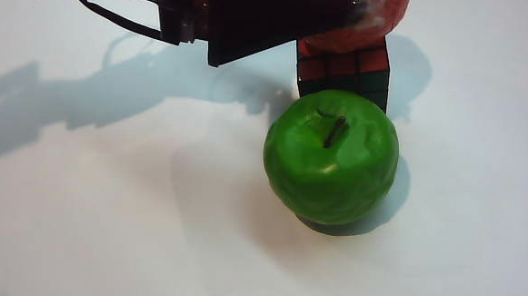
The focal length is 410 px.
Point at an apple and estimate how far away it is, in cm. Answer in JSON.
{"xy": [332, 149], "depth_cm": 22.7}
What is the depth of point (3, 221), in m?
0.352
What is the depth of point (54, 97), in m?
0.405
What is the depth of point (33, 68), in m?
0.435
